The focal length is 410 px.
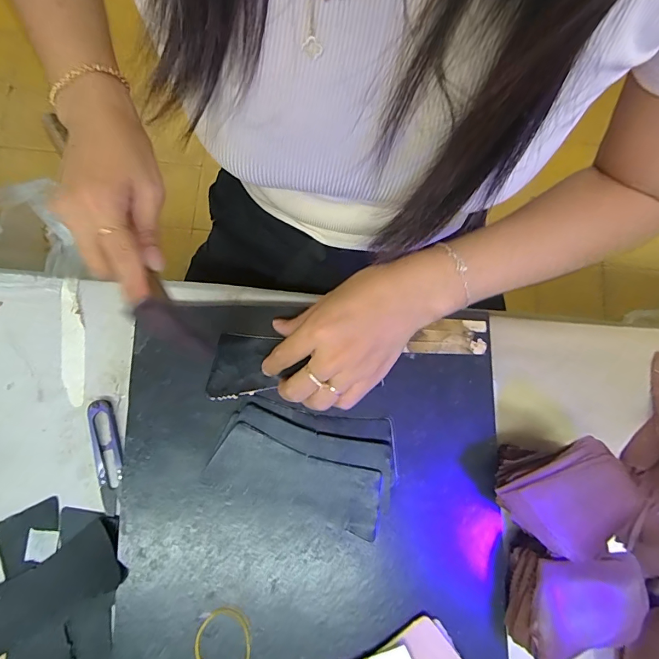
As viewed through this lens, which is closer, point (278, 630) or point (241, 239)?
point (278, 630)

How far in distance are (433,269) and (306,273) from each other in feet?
0.51

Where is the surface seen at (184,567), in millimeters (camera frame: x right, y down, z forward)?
(-112, 183, 314)

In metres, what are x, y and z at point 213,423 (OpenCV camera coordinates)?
(-0.095, 0.077, 0.333)

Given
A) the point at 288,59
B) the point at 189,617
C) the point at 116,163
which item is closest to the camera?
the point at 288,59

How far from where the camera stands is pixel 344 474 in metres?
0.32

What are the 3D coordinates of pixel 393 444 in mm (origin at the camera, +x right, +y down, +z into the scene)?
(53, 95, 336)

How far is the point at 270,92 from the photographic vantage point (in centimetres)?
20.0

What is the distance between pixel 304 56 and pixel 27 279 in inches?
12.93

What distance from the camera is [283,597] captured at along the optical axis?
0.31 metres

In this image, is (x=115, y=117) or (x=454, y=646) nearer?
(x=115, y=117)

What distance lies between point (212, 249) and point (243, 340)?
258mm

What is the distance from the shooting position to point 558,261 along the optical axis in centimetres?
29.9

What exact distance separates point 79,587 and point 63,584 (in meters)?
0.01

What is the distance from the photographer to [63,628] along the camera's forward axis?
318mm

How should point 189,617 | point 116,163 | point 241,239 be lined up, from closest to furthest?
1. point 116,163
2. point 189,617
3. point 241,239

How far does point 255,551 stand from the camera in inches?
12.56

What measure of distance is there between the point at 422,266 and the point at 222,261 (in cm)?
31.9

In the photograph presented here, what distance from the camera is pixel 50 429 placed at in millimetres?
348

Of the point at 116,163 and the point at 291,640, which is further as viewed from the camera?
the point at 291,640

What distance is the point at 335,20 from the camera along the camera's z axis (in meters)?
0.18

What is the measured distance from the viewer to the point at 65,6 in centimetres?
28.0
